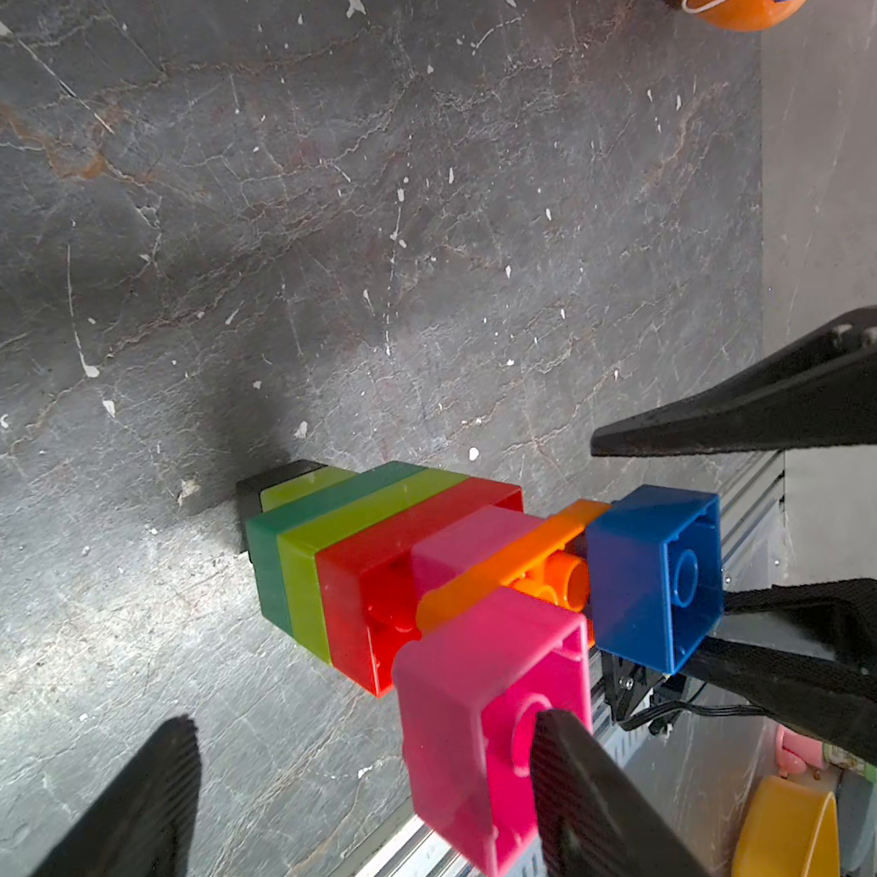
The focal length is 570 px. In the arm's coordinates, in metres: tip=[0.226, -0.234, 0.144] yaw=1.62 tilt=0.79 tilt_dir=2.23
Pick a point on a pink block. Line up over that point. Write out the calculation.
Pink block: at (501, 667)
Going straight down, the gripper lands at: (124, 574)
Gap right in the picture ≈ 0.016 m
Gap up in the picture ≈ 0.015 m (as if seen from straight overhead; perspective puts the point's pixel below the landing spot)
Picture right, in the arm's axes = (cos(yaw), sin(yaw)) = (cos(1.62), sin(1.62)) = (-0.049, 0.999)
Picture up, in the arm's axes = (-sin(yaw), cos(yaw)) = (-0.999, -0.049)
Move = gap right * picture right + gap up * picture up = 0.016 * (-0.049, 0.999) + 0.015 * (-0.999, -0.049) = (-0.016, 0.015) m
Goal = tip + move = (0.226, -0.234) + (-0.016, 0.015) = (0.210, -0.219) m
Distance to move = sqrt((-0.016)^2 + 0.015^2) = 0.022 m
Lined up before moving (within 0.02 m)? 0.022 >= 0.02, so no
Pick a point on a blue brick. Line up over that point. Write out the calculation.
Blue brick: at (654, 540)
Going straight down, the gripper lands at: (124, 574)
Gap right in the picture ≈ 0.068 m
Gap up in the picture ≈ 0.027 m
Picture right, in the arm's axes = (cos(yaw), sin(yaw)) = (cos(1.62), sin(1.62)) = (-0.049, 0.999)
Picture up, in the arm's axes = (-sin(yaw), cos(yaw)) = (-0.999, -0.049)
Move = gap right * picture right + gap up * picture up = 0.068 * (-0.049, 0.999) + 0.027 * (-0.999, -0.049) = (-0.030, 0.067) m
Goal = tip + move = (0.226, -0.234) + (-0.030, 0.067) = (0.196, -0.167) m
Distance to move = sqrt((-0.030)^2 + 0.067^2) = 0.073 m
Lined up before moving (within 0.02 m)? 0.073 >= 0.02, so no
